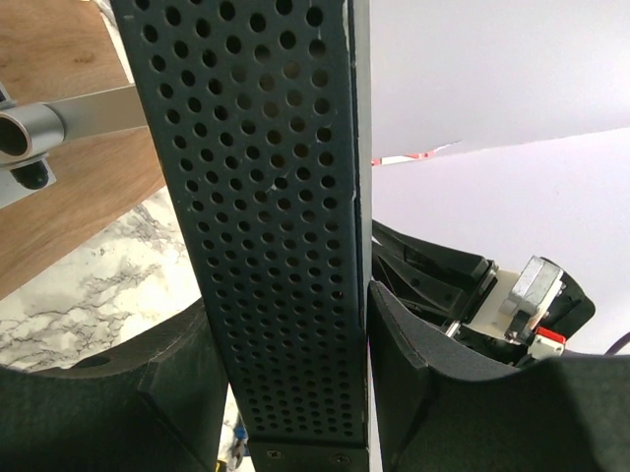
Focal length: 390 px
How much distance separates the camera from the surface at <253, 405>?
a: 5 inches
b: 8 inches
a
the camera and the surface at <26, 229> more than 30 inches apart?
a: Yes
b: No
b
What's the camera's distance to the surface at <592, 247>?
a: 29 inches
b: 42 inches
a
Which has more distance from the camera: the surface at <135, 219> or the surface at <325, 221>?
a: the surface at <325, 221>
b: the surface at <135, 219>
b
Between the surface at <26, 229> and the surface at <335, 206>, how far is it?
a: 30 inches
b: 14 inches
b
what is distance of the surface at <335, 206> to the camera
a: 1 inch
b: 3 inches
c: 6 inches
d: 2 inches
b
